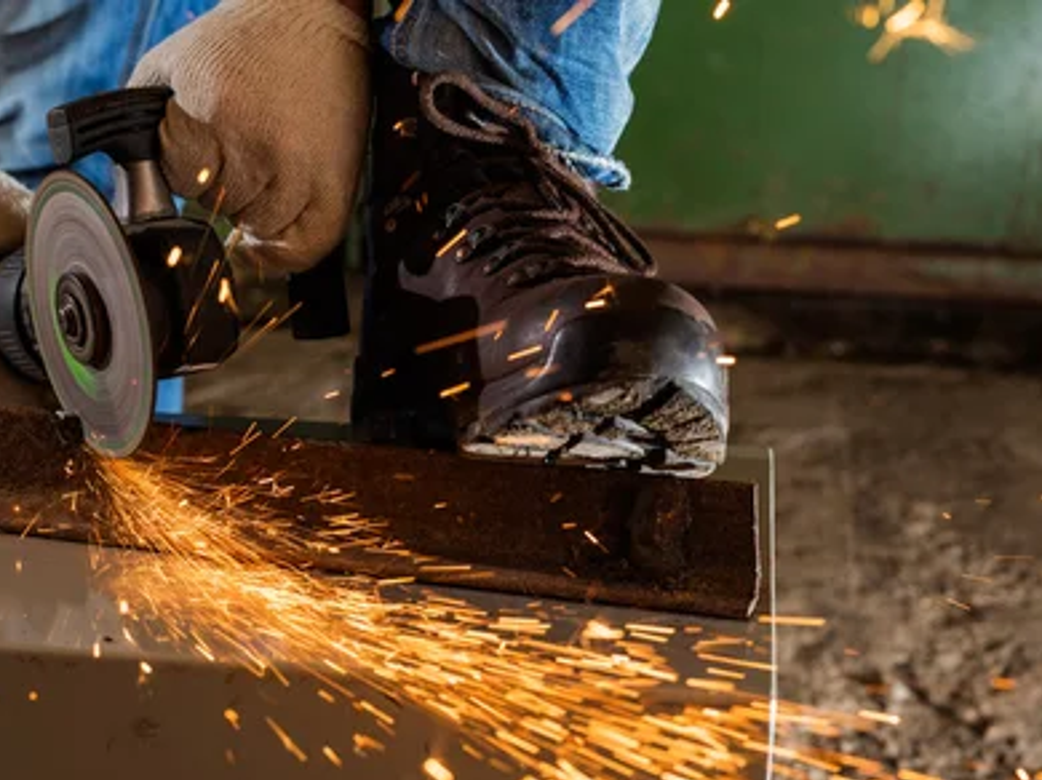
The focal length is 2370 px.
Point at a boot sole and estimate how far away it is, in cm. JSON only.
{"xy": [610, 428], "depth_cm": 100.0}
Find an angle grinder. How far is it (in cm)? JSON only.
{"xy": [124, 279], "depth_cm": 98.0}
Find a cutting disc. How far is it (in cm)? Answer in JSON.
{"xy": [89, 313], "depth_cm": 100.9}
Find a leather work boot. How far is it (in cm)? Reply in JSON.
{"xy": [519, 300], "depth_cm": 102.5}
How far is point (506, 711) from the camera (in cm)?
90.5
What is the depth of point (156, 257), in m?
0.97
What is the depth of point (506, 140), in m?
1.12
